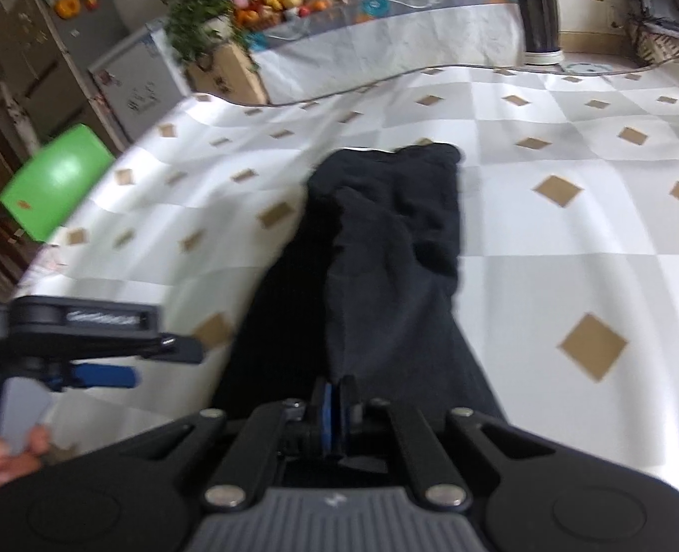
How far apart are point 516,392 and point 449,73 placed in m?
0.760

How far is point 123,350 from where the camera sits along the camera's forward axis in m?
0.164

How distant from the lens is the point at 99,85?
1584 mm

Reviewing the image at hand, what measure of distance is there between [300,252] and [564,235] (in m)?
0.252

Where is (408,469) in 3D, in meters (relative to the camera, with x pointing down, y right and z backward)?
(0.036, 0.013, -0.063)

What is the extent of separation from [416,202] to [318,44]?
4.880 ft

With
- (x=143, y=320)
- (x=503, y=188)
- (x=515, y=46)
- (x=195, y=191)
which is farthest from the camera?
(x=515, y=46)

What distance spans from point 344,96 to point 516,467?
3.181 ft

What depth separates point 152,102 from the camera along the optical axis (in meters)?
1.641

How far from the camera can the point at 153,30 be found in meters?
1.347

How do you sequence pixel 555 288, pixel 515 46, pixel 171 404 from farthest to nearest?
pixel 515 46
pixel 171 404
pixel 555 288

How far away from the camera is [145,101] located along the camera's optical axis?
1.643 metres

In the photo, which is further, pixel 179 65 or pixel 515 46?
pixel 179 65

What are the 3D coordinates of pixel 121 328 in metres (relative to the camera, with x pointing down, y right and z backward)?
(0.024, -0.104, -0.155)

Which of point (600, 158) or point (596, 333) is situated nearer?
point (596, 333)

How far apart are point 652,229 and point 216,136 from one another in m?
0.935

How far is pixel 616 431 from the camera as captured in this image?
17.2 cm

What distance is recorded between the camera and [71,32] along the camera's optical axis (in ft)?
4.462

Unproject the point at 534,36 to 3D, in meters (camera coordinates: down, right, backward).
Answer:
(-1.063, 0.848, -1.219)

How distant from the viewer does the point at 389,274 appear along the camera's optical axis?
203 millimetres

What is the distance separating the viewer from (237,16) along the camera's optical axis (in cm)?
146.0

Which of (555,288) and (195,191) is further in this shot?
(195,191)

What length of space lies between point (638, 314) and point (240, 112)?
40.91 inches
